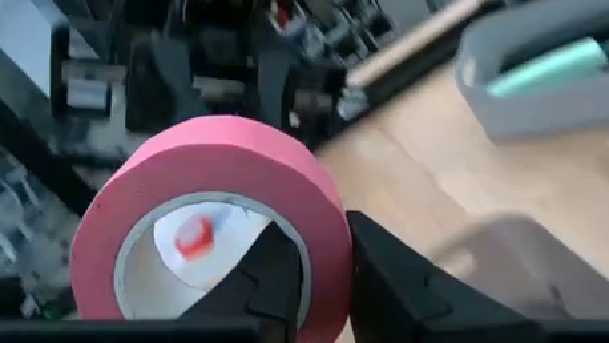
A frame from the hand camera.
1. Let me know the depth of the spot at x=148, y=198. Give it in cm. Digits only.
8.7
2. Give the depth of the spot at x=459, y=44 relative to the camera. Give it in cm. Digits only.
66.0
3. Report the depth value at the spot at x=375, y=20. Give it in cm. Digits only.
224.6
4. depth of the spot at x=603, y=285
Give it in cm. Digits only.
23.9
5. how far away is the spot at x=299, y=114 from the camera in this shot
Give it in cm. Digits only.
30.0
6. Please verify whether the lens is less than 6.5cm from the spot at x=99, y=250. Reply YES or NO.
NO
